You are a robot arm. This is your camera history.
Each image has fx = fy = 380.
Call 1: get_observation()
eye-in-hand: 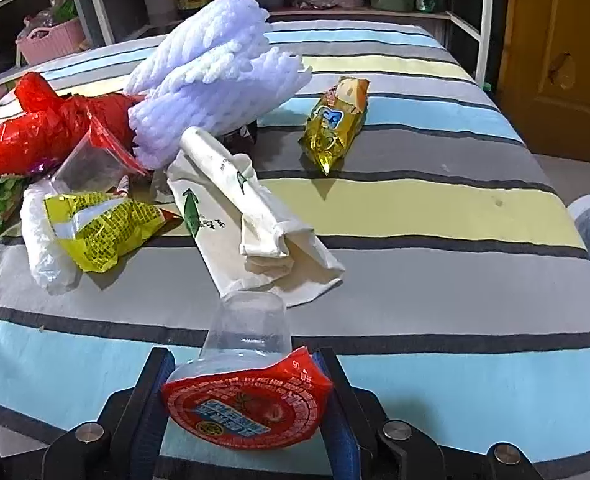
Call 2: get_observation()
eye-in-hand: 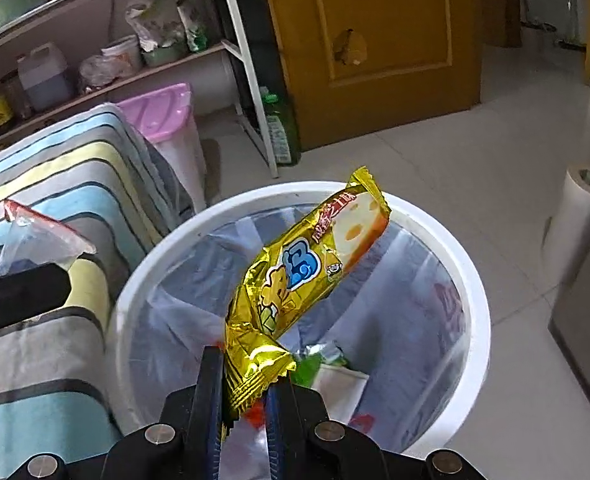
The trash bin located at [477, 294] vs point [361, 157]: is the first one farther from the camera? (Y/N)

N

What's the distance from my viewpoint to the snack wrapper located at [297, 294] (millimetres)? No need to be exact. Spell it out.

one hundred thirty-nine millimetres

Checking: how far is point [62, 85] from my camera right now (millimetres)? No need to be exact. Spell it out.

nine hundred eighty-seven millimetres

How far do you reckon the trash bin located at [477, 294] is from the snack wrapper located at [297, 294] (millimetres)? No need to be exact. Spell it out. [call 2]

one hundred twenty-eight millimetres

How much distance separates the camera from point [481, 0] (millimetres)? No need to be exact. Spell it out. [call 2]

one thousand nine hundred ninety-four millimetres

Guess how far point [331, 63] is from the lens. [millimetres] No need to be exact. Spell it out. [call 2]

one thousand one hundred three millimetres

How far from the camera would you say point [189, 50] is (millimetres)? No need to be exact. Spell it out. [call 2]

one thousand eighty-nine millimetres

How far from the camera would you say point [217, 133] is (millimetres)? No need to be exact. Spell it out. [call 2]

one thousand four hundred fifty millimetres

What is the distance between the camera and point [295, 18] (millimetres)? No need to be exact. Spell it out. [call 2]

nine hundred eighty-four millimetres

